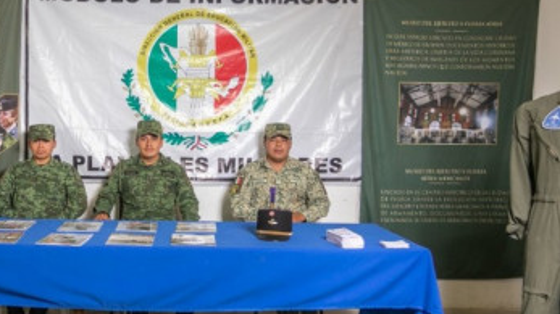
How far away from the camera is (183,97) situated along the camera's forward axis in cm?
391

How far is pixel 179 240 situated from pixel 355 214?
1.71 metres

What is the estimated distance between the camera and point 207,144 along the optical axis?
3944 mm

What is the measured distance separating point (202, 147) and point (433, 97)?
1.36 metres

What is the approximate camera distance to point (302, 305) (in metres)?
2.57

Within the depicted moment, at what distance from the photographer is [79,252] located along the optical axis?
2.42 meters

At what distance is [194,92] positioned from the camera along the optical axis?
392 cm

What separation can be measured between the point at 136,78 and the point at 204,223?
1.14m

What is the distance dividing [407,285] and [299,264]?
41 cm

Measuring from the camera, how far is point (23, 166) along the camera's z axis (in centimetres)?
351

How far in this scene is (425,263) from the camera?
268cm

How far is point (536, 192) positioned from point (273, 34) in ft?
6.37

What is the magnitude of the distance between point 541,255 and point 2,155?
2.74 meters

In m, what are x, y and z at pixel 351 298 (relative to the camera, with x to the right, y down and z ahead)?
(0.25, 0.53, 2.61)

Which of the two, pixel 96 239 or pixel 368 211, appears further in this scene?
pixel 368 211

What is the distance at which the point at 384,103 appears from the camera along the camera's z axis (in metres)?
4.14

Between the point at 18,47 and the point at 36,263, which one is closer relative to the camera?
the point at 36,263

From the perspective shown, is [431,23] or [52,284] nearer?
[52,284]

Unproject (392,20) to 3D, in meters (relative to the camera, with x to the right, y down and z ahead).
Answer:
(0.61, -0.78, 4.12)

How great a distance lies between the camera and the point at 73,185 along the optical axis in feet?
11.7

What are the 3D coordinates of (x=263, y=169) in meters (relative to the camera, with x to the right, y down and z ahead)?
(-0.10, 0.07, 3.75)
